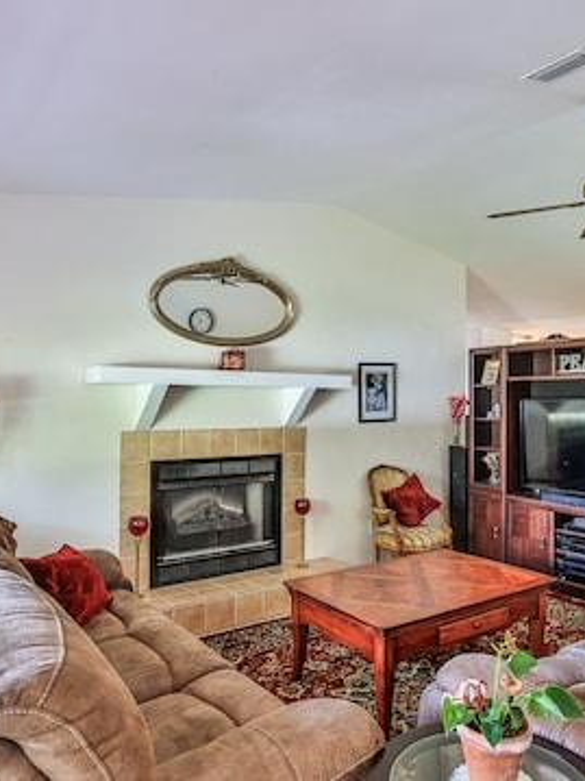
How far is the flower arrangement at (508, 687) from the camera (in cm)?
141.4
